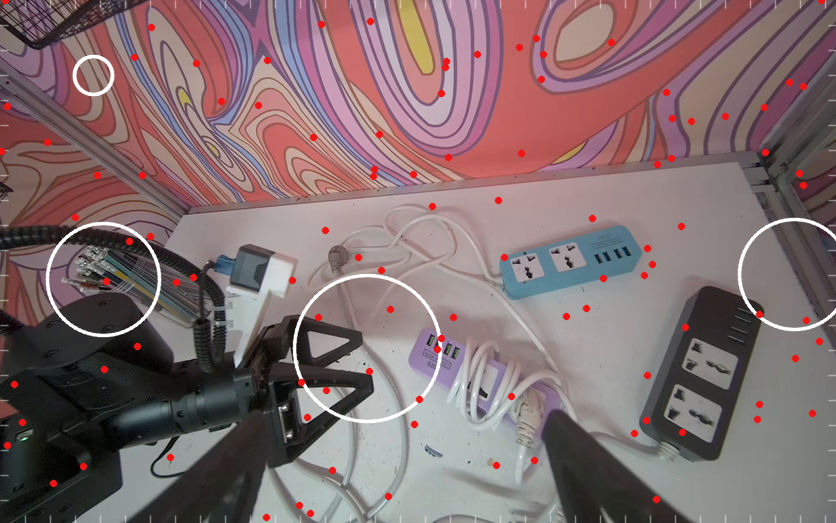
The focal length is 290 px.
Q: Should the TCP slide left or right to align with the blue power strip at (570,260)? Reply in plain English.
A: Right, as far as I can tell.
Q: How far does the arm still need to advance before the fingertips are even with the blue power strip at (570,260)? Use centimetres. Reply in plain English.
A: Around 27.8 cm to go.
